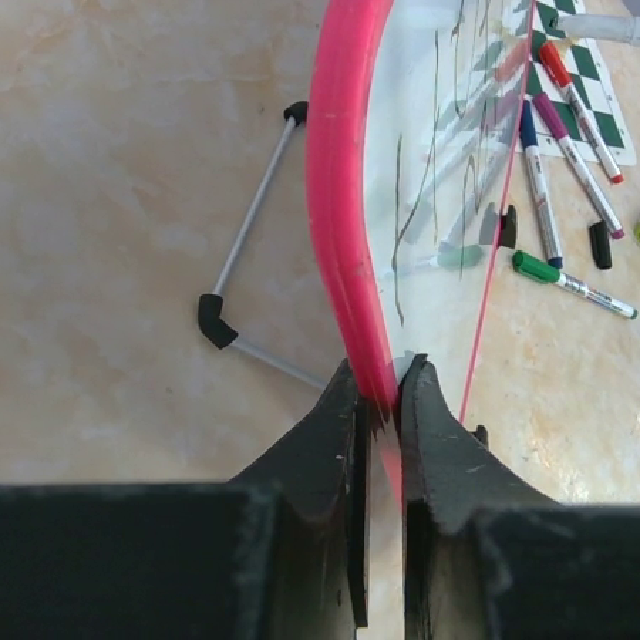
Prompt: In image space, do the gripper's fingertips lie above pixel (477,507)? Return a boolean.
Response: true

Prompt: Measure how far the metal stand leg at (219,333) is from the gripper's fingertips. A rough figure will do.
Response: about 15 centimetres

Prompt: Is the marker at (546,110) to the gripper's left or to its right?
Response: right

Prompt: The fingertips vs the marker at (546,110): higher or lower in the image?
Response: lower

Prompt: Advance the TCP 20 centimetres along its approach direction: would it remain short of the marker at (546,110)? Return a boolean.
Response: true

